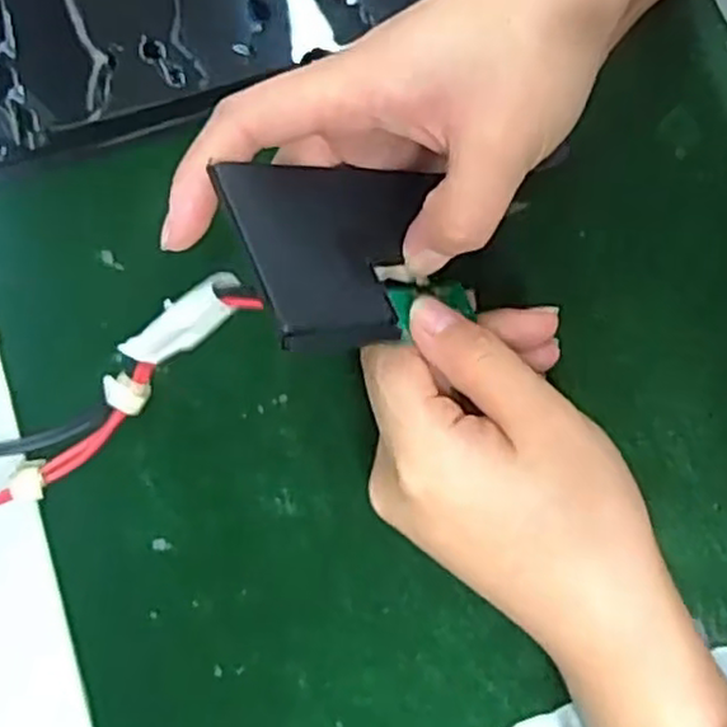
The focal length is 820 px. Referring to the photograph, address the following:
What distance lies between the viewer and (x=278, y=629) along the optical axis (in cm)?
28.6

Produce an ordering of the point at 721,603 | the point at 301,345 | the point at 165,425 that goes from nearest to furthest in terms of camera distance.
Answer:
1. the point at 301,345
2. the point at 721,603
3. the point at 165,425

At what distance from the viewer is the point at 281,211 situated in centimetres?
22.3

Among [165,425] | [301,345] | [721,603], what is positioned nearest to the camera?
[301,345]

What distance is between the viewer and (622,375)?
11.35 inches

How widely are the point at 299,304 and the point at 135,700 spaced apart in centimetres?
16.2

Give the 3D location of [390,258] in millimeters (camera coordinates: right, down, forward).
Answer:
(8, -32, 242)

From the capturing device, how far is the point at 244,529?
0.291 m

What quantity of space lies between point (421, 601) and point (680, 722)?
3.72 inches

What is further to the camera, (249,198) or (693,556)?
(693,556)

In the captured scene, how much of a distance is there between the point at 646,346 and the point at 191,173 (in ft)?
0.553

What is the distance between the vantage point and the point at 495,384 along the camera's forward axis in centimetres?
22.4

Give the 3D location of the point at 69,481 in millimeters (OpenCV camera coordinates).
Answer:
(-103, 41, 297)

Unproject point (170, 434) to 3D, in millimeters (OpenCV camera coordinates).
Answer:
(-68, 24, 297)

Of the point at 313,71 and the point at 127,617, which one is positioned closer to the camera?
the point at 313,71

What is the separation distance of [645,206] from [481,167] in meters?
0.104

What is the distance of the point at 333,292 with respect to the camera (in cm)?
21.7

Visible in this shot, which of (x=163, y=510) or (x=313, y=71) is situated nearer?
(x=313, y=71)

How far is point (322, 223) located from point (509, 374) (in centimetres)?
6.7

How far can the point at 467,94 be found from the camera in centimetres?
21.0

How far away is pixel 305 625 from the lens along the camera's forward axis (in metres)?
0.285

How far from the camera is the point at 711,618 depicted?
0.889 ft

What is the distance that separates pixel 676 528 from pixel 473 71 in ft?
0.541
